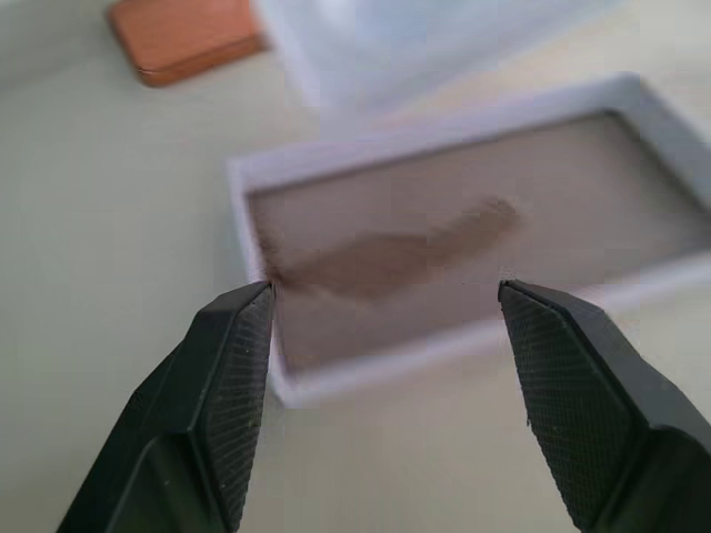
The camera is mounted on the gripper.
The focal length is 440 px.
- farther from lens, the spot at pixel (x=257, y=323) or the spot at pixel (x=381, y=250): spot at pixel (x=381, y=250)
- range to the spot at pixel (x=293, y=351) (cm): 15
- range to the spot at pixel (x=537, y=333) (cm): 8
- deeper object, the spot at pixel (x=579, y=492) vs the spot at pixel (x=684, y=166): spot at pixel (x=684, y=166)
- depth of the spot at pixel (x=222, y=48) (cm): 24
